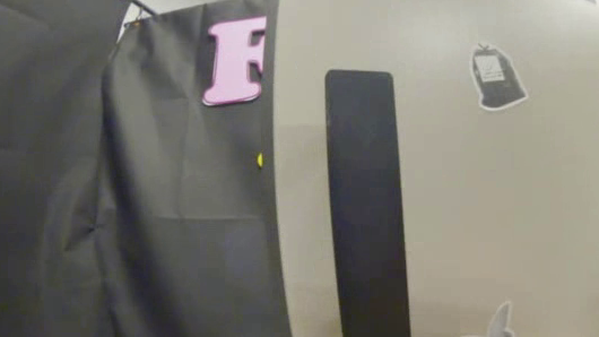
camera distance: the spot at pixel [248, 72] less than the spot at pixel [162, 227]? no
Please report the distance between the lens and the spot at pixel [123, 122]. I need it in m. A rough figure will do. 1.06
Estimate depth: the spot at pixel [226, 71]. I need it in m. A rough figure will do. 1.11
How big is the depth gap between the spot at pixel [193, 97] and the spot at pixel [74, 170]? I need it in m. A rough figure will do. 0.18
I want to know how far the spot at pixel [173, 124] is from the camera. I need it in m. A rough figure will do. 1.06
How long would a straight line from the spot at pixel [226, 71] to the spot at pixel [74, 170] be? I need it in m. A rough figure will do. 0.58
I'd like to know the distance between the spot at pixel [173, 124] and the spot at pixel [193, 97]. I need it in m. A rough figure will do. 0.12
